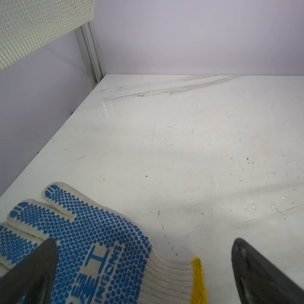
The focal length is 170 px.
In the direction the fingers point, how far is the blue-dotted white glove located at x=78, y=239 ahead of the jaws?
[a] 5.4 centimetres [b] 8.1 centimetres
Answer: a
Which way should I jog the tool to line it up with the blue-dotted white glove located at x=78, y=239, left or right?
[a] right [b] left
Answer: b
